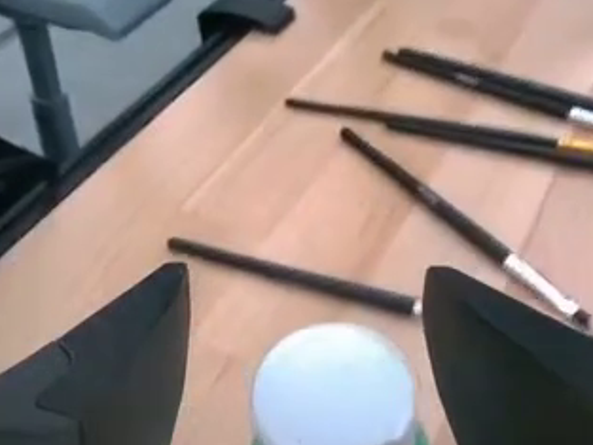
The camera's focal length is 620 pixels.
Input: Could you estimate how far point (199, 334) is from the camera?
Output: Roughly 22.7 centimeters from the viewpoint.
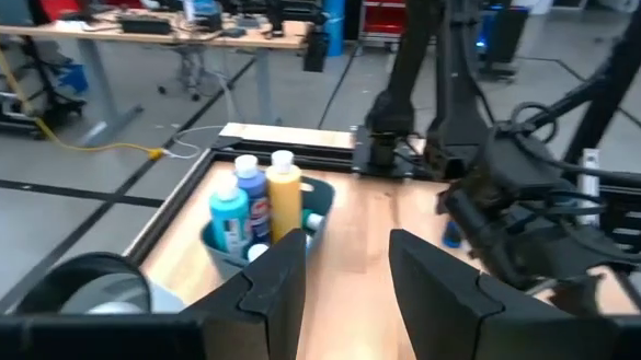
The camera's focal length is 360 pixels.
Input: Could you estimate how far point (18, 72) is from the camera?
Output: Roughly 232.0 centimeters from the viewpoint.
